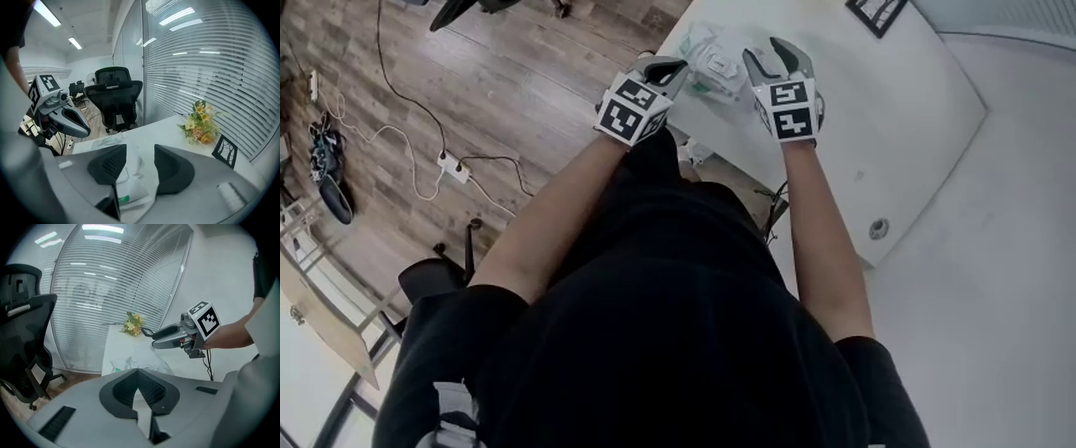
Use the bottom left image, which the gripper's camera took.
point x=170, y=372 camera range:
18.5 cm
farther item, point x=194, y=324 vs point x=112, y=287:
point x=112, y=287
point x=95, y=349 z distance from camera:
63.4 cm
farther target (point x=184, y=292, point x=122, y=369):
point x=184, y=292
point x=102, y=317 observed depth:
51.1 cm
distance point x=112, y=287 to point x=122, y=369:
56.0 cm
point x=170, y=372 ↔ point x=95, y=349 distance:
74.1 cm
